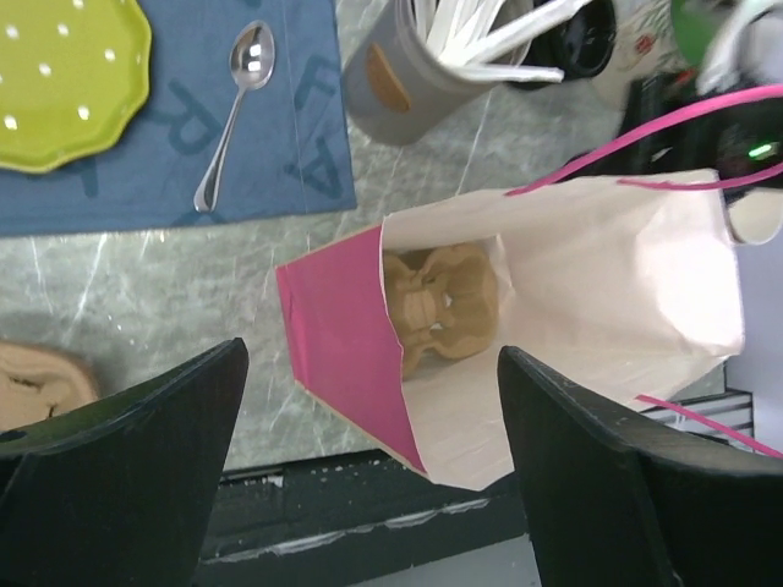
**Scanning the photo from its right edge to its left, does the centre come after or before the spoon seen at [251, 61]?**
before

**Because of the green plate seen at [75, 55], which side of the frame is the safe lane, left or right?**
right

